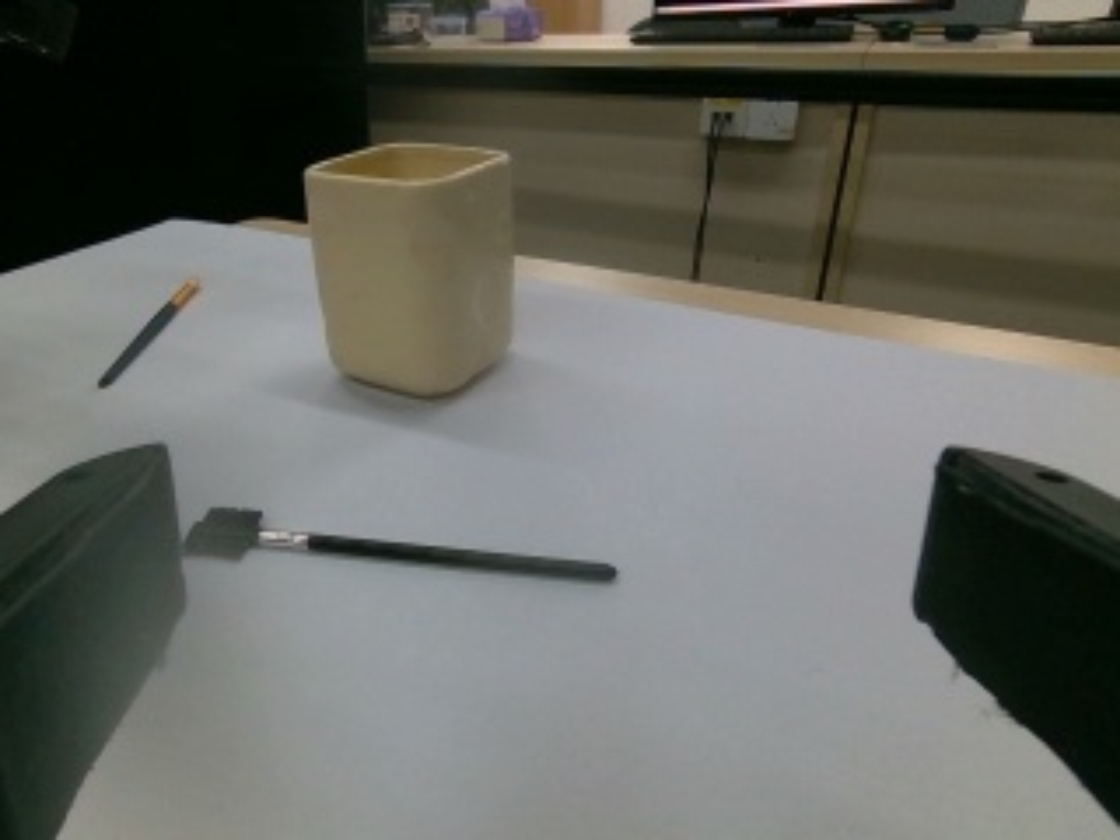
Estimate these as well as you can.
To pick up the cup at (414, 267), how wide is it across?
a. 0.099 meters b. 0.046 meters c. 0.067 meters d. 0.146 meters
a
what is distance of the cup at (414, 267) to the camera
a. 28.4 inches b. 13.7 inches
b
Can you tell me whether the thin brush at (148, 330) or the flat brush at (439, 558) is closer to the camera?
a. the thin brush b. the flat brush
b
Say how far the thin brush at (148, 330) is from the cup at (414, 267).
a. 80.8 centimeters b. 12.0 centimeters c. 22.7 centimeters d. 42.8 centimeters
c
